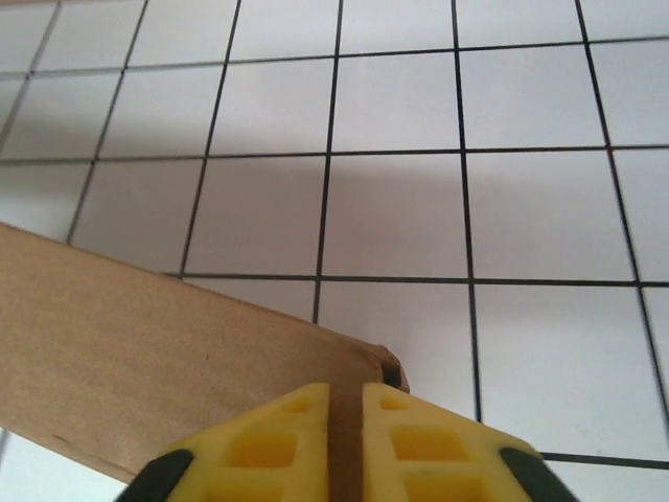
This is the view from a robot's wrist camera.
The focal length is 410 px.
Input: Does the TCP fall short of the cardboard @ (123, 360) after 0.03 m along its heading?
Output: No
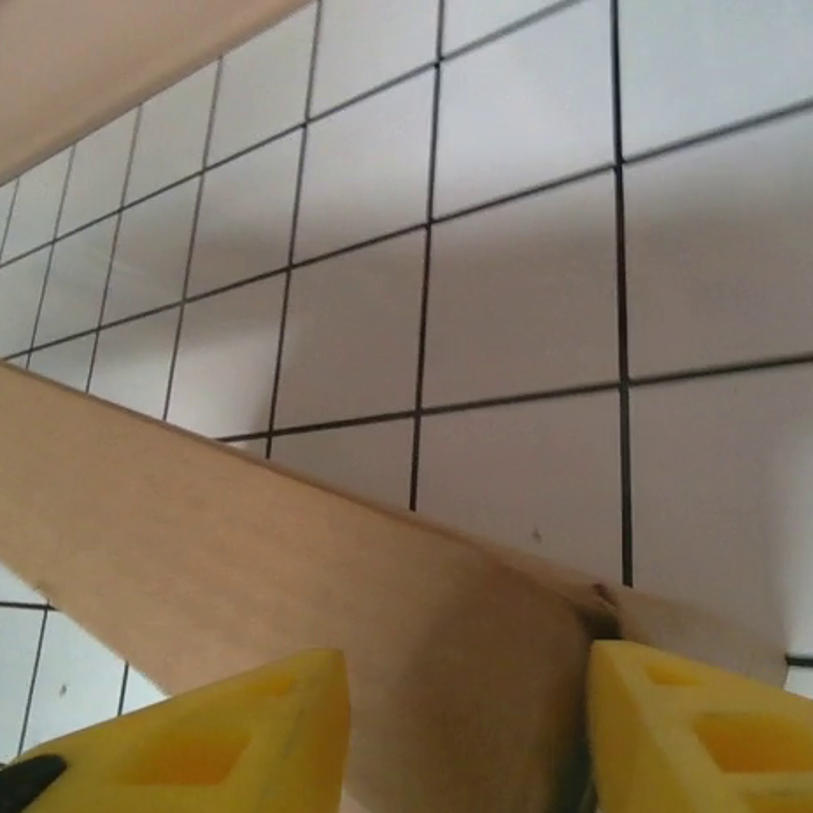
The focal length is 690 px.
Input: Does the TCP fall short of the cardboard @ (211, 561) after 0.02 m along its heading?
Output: Yes
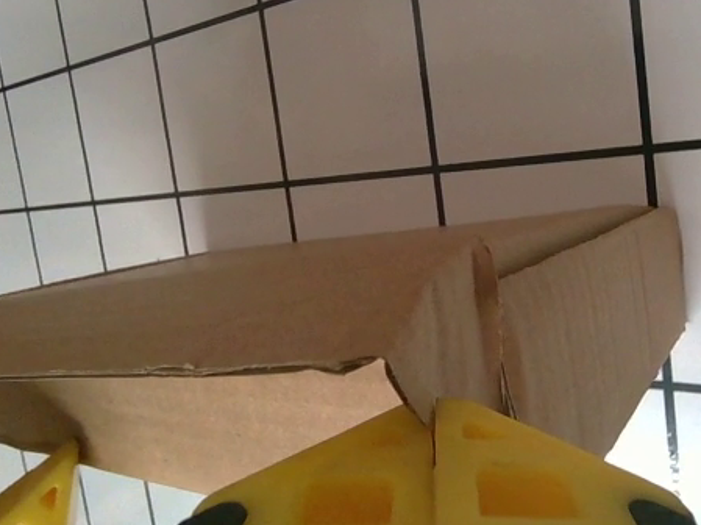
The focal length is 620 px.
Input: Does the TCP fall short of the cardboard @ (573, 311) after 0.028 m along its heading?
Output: Yes
